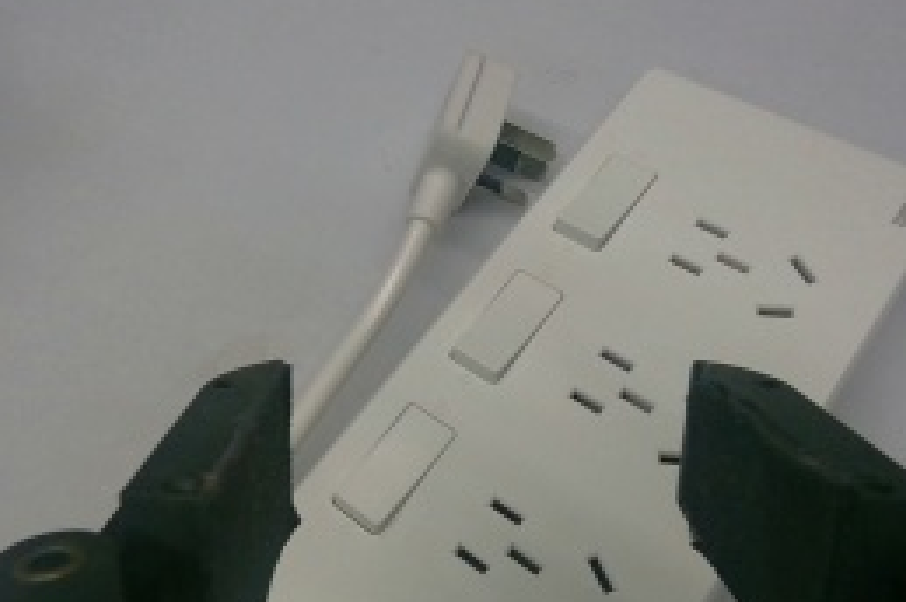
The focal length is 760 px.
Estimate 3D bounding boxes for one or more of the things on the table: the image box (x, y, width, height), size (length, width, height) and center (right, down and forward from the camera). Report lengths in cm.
1. white power plug: [294, 52, 262, 392]; [11.2, 2.8, 3.5]; [-0.9, -1.2, 20.8] cm

